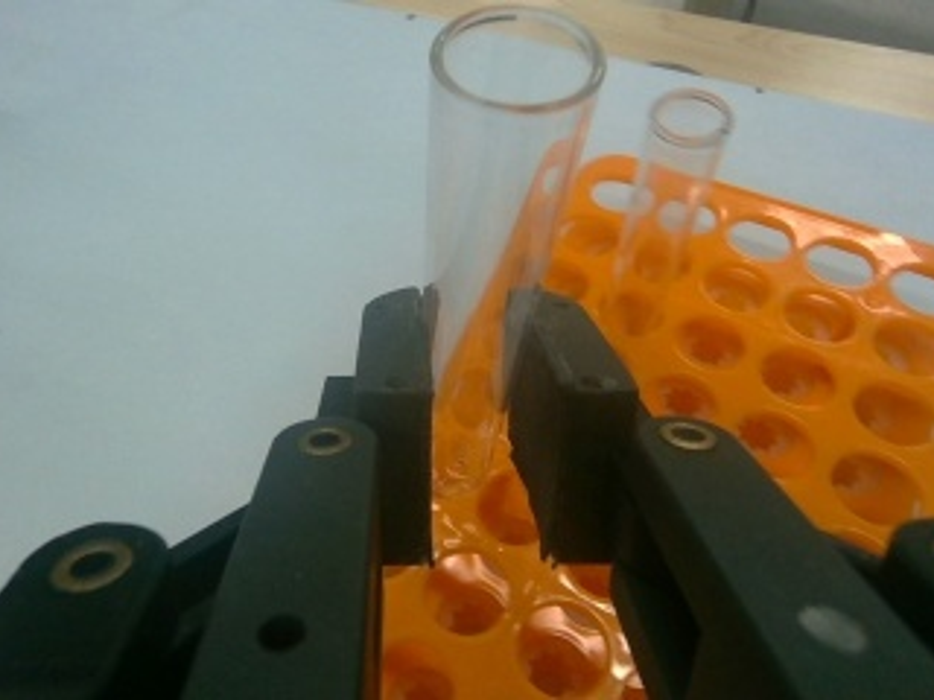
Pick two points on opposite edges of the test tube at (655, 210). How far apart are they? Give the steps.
Actual size ≈ 1.6 cm
Edges: (630, 204), (701, 221)
Apparent size = √((701 - 630)² + (221 - 204)²) = 73 px
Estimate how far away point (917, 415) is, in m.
0.153
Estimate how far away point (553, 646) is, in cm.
13.0
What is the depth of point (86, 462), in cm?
21.9
